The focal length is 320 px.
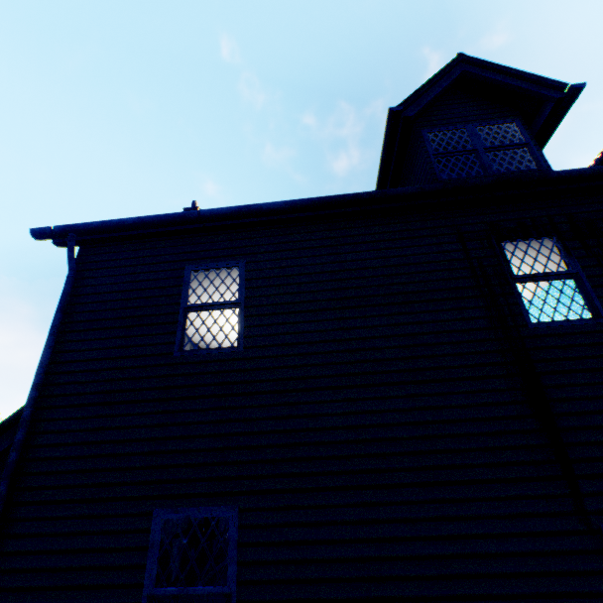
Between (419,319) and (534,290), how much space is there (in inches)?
226

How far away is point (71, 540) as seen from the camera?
3660 millimetres

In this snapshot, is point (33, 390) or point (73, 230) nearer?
point (33, 390)

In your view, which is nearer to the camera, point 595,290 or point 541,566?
point 541,566

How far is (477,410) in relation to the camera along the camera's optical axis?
13.0 ft

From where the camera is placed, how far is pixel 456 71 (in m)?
6.67

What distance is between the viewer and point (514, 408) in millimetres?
3949

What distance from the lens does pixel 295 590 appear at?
130 inches

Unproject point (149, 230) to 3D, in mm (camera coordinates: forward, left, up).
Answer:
(5587, 2698, 1252)

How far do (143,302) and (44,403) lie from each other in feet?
6.33

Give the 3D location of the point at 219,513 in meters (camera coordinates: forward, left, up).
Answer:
(3.66, 0.96, -2.49)

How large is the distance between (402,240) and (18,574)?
6640 mm

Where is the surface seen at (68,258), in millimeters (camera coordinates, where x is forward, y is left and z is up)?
(5362, 3979, 735)

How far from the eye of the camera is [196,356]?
4.60 metres

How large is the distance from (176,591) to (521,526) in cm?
378

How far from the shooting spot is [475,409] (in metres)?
3.98

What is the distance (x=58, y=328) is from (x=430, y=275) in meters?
5.87

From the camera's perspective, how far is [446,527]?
11.3 ft

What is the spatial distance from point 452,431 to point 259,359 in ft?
8.64

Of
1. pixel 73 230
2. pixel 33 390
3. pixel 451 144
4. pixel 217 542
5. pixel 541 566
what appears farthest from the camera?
pixel 217 542

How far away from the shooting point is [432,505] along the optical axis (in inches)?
140

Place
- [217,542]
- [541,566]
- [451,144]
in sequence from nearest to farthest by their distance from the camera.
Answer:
[541,566]
[451,144]
[217,542]

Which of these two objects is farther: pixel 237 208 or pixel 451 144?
pixel 451 144
